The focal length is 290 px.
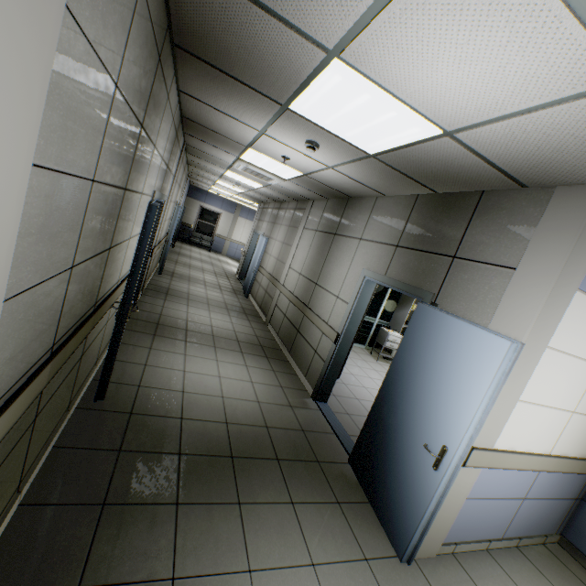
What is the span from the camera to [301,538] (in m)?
2.35

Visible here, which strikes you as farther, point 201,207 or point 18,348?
point 201,207

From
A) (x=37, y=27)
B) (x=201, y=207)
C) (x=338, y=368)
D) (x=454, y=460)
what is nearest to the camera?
(x=37, y=27)

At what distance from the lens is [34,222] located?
108 centimetres

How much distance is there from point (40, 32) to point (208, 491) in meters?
2.89

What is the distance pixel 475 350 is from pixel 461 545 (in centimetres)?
195

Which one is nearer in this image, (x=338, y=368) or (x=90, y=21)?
(x=90, y=21)

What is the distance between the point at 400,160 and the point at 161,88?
226 cm

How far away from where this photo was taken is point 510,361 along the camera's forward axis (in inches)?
84.6

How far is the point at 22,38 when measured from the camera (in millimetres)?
703

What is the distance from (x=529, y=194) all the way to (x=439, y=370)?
1.68m

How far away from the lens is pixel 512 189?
2.64 metres

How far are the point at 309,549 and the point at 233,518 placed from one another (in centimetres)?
64

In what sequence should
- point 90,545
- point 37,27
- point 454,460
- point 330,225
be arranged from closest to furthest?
point 37,27 < point 90,545 < point 454,460 < point 330,225

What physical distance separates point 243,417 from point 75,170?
10.1ft

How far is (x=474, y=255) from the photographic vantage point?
9.18 ft

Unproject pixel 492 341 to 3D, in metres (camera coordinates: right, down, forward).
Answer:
(1.53, 0.37, 2.26)

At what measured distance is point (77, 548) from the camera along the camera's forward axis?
1780 mm

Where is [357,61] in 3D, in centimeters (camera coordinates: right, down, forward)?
(38, -137, 173)

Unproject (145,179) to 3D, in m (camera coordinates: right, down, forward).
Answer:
(-1.49, -1.15, 2.96)

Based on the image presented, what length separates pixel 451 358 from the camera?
8.34 ft

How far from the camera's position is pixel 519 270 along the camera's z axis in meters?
2.37

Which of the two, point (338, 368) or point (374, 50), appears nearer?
point (374, 50)
